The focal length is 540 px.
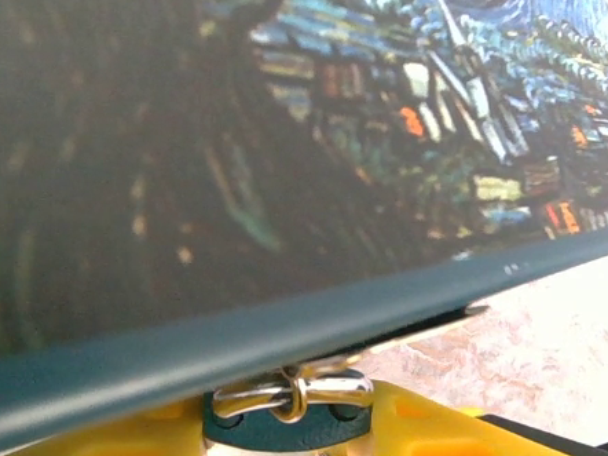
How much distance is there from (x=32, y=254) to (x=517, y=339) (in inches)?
11.27

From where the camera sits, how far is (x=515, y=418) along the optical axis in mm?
290

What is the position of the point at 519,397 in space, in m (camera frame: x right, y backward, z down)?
(0.113, -0.293, 0.089)

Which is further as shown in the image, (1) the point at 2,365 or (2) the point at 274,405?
(2) the point at 274,405

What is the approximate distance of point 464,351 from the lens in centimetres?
25.6

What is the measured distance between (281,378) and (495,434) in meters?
0.029

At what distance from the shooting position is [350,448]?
0.278 ft

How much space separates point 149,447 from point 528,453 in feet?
0.158

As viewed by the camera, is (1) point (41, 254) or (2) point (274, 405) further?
(2) point (274, 405)

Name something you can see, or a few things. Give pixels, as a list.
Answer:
- tin box [241, 130]

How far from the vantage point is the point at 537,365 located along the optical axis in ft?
1.010

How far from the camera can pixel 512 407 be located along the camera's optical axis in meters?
0.288

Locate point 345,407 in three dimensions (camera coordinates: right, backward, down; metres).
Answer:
(0.006, -0.083, 0.027)

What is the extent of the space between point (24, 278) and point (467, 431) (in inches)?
2.33

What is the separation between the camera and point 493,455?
0.071 metres

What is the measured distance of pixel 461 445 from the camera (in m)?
0.073

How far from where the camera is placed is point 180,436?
72 mm
